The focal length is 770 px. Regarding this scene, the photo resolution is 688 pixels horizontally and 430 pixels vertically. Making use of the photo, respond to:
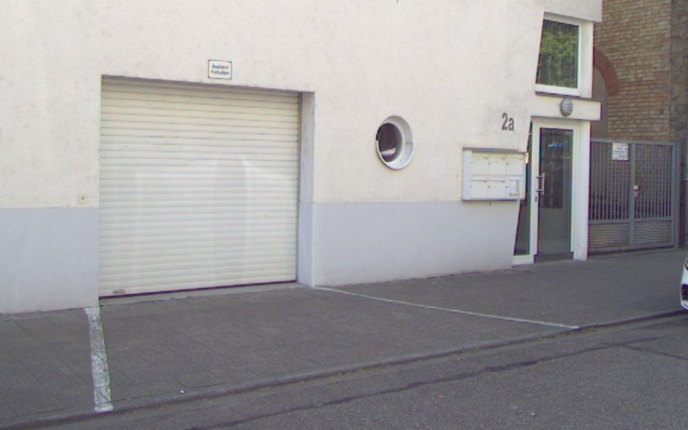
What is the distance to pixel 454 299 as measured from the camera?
29.0ft

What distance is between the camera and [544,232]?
13.3 metres

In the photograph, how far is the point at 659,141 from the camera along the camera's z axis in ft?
49.8

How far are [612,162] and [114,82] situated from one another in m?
11.2

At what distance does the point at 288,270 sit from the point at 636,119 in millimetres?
9204

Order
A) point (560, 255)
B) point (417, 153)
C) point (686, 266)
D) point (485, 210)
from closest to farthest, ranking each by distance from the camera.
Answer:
point (686, 266) → point (417, 153) → point (485, 210) → point (560, 255)

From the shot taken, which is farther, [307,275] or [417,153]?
[417,153]

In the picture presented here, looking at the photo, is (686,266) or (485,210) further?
(485,210)

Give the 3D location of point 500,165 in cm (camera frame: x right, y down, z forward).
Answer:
(225, -70, 1139)

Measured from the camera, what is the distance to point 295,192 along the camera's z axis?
9577 millimetres

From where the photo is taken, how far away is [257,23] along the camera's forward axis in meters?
8.70

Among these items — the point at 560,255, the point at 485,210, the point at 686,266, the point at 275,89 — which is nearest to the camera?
the point at 686,266

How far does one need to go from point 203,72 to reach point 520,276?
5.01 metres

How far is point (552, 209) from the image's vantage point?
13191mm

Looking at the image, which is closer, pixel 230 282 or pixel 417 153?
pixel 230 282

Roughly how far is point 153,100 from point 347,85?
253 centimetres

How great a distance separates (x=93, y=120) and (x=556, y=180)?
322 inches

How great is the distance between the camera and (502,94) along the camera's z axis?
1145 centimetres

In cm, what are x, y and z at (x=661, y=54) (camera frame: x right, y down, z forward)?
(608, -300, 1524)

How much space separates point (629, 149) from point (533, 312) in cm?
862

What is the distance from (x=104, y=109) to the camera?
795 cm

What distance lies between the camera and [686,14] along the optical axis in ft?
48.2

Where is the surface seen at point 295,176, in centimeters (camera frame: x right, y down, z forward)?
(-62, -46, 957)
